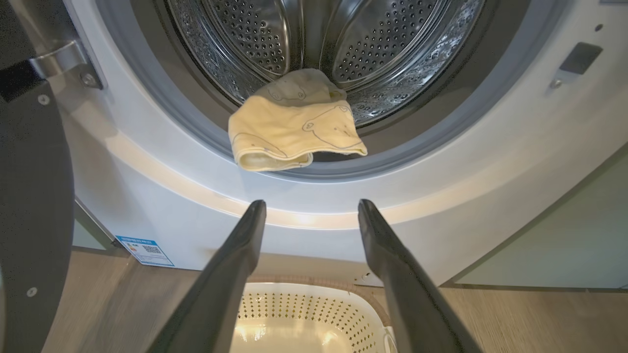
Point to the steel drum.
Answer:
[373,44]

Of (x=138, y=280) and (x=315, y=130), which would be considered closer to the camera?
(x=315, y=130)

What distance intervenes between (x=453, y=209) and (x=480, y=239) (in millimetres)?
102

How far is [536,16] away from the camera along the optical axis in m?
0.153

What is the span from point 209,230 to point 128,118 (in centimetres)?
18.4

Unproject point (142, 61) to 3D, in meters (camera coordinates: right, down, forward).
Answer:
(-0.145, -0.094, 0.195)

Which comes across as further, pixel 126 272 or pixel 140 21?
pixel 126 272

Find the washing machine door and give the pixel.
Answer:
(35, 186)

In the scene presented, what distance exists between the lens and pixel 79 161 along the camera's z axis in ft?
0.840

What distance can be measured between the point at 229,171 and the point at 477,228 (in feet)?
1.074

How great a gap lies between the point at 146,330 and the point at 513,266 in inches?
25.94

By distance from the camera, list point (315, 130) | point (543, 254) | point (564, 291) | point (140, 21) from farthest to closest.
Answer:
point (564, 291)
point (543, 254)
point (315, 130)
point (140, 21)

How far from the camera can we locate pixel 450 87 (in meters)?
0.224

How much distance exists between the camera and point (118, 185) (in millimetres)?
283

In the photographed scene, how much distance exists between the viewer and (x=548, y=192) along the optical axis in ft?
0.842

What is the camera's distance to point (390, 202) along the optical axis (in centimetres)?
30.2

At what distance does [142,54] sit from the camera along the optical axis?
0.192 metres

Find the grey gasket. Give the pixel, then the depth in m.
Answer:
(402,153), 0.249 m

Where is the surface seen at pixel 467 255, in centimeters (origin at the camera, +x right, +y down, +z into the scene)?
(24.3, 13.2, 37.3)

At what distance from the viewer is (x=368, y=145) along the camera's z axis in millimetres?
269
